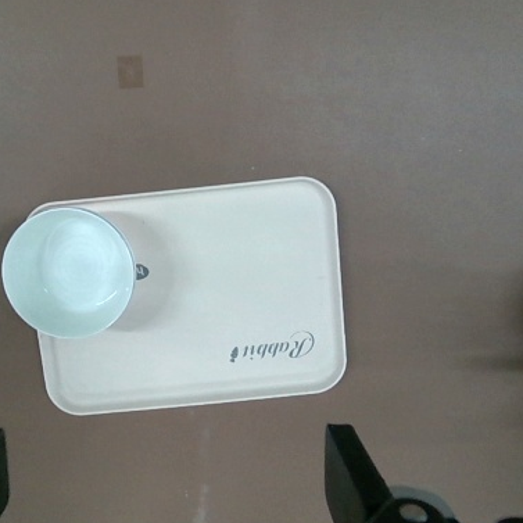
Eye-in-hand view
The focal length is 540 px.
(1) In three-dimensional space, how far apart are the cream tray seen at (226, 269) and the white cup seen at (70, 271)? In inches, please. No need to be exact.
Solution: 6 inches
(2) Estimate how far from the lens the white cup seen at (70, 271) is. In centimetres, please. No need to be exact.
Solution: 52 centimetres
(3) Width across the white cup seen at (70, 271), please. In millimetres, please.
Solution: 117 millimetres
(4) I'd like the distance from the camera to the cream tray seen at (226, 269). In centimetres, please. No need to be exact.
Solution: 54 centimetres
